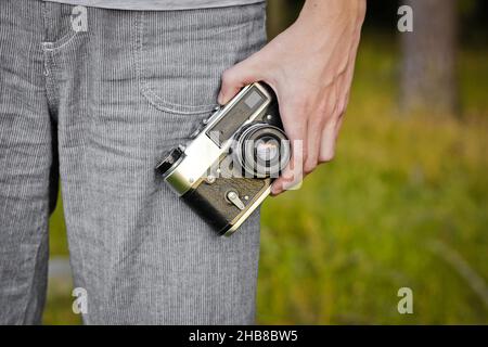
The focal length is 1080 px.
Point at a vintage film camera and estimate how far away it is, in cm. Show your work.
Pixel: (230, 159)
Endpoints: (196, 211), (273, 93)
Size in pixels = sqrt((273 - 196)**2 + (211 - 93)**2) = 141 px
Physical size ~ 12.1 cm
Distance = focal length * physical size / size in pixels = 1080 * 12.1 / 141 = 92.7 cm
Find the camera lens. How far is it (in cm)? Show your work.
Pixel: (261, 150)
Endpoints: (241, 131), (283, 168)
Size in pixels = sqrt((283 - 241)**2 + (168 - 131)**2) = 56 px
Physical size ~ 4.8 cm
Distance = focal length * physical size / size in pixels = 1080 * 4.8 / 56 = 92.6 cm
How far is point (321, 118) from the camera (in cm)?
92.7
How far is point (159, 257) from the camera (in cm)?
92.6
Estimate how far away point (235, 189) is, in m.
0.95
